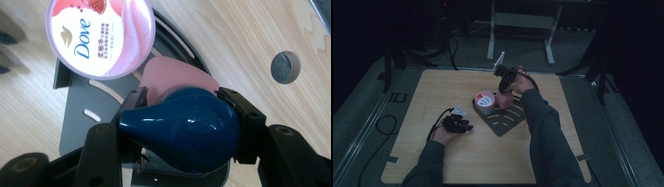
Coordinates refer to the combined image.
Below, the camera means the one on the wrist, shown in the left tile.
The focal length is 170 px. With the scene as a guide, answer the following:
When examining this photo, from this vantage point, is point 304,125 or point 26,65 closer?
point 26,65

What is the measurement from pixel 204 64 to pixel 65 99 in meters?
0.185

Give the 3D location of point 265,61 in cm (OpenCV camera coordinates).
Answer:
(14.8, -4.8, 25.1)

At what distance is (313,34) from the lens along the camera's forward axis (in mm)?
255

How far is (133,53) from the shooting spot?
0.159 m

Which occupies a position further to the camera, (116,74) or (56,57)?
(56,57)

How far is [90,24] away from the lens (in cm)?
15.2

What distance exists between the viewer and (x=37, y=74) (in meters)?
0.217

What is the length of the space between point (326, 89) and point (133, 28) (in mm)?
311

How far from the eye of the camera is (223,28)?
238mm

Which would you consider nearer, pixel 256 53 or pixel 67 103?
pixel 67 103

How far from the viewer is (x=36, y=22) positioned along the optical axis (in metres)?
0.211

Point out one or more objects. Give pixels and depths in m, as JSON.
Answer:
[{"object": "round Dove tub", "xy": [101, 35], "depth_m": 0.154}, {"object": "flat dark-grey slotted tray", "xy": [79, 113], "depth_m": 0.227}, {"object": "light wood-grain desk", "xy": [243, 35], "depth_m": 0.243}]

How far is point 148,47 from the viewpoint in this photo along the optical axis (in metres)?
0.160

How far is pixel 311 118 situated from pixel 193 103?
11.71 inches

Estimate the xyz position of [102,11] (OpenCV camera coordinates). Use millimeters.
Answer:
(-56, -73, 152)

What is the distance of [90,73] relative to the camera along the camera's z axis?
0.512 feet

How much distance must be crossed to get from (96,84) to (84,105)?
1.28 inches
